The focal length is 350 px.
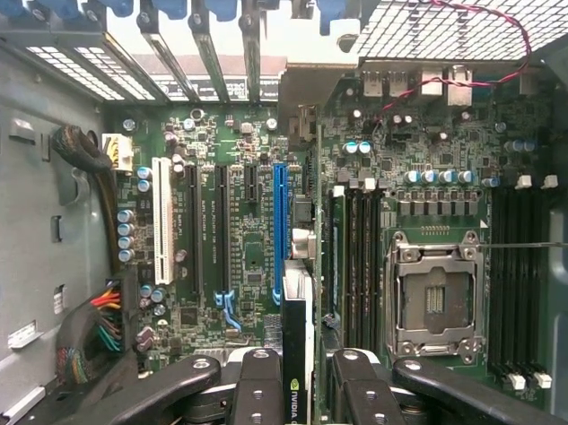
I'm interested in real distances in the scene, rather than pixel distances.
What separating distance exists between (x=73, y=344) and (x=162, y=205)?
98 mm

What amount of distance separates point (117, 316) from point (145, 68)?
0.15 meters

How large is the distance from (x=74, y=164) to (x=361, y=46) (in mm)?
171

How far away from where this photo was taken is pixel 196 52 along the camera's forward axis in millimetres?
163

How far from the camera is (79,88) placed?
20.6cm

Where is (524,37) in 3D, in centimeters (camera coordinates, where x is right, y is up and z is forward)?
(10.5, 7.7, 15.4)

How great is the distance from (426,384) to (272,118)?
7.93 inches

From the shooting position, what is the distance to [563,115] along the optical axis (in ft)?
0.83

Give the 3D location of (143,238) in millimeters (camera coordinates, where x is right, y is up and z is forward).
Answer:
(-100, -18, 250)

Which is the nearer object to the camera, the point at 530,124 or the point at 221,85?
the point at 221,85

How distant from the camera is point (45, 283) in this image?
0.585 ft

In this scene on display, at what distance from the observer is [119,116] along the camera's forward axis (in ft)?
0.81

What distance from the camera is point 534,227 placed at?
0.27 m

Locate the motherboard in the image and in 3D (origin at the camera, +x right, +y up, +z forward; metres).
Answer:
(243,258), at (-0.029, -0.033, 0.255)

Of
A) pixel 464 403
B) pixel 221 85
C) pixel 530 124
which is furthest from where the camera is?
pixel 530 124

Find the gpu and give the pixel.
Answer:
(299, 331)

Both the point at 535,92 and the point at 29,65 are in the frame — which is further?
the point at 535,92

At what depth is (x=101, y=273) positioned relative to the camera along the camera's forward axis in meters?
0.24

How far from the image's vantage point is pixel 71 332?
0.608 ft
